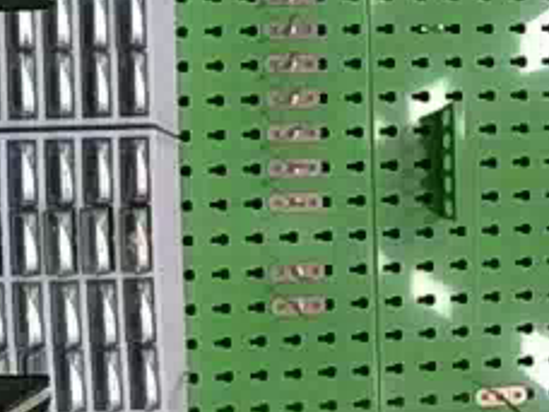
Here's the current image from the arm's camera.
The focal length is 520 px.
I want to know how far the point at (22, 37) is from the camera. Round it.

59 cm

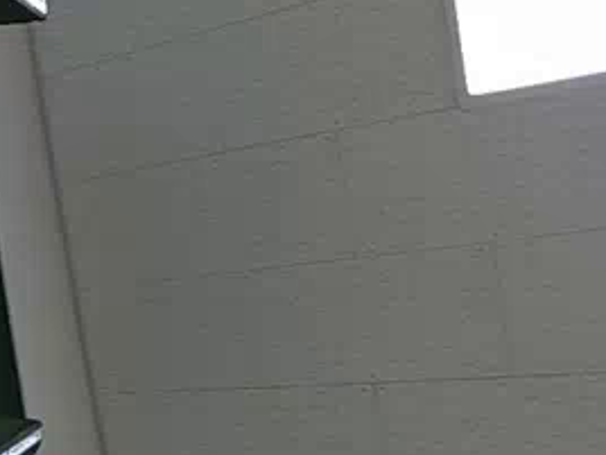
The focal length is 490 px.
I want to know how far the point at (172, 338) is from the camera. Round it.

128 cm

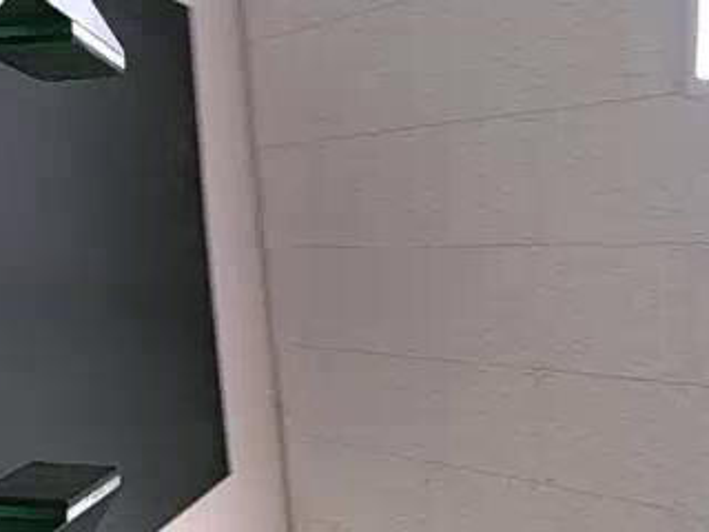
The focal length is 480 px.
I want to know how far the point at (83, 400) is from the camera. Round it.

94 cm

